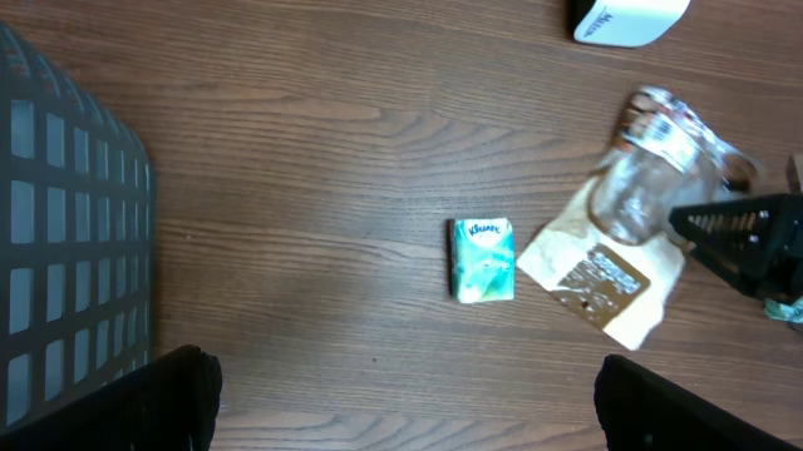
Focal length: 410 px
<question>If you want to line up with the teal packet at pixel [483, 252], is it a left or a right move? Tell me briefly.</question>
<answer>Should be right.</answer>
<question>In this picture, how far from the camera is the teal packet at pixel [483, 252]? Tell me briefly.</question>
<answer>The teal packet at pixel [483, 252] sits about 0.355 metres away.</answer>
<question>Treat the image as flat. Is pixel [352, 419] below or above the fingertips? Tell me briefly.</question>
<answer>In the image, pixel [352, 419] is below the fingertips.</answer>
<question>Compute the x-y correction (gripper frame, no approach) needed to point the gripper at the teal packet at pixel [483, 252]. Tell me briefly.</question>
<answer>Go 0.069 metres right and 0.105 metres down.</answer>
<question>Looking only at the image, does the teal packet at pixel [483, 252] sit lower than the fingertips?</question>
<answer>No.</answer>
